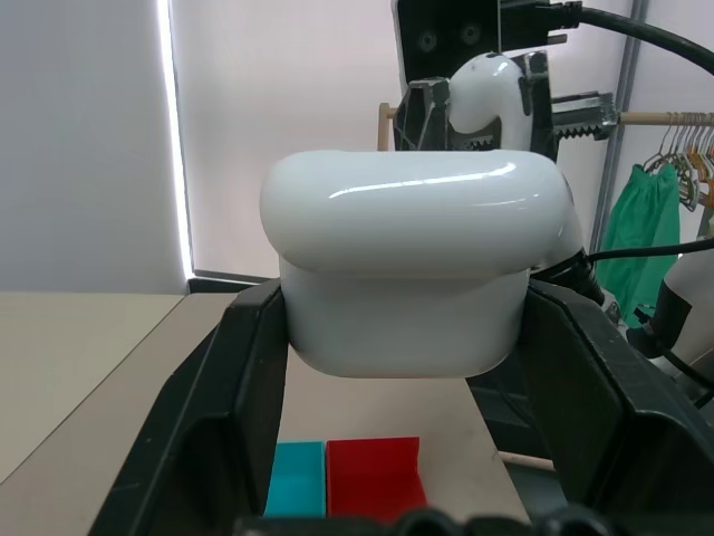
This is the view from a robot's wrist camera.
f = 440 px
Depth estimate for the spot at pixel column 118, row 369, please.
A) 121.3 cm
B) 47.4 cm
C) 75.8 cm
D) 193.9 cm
B
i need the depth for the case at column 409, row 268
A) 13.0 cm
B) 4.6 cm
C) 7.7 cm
C
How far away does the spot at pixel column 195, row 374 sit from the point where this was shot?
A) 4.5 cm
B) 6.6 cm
B
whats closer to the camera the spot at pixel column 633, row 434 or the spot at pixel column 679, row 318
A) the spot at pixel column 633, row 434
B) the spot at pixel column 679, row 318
A
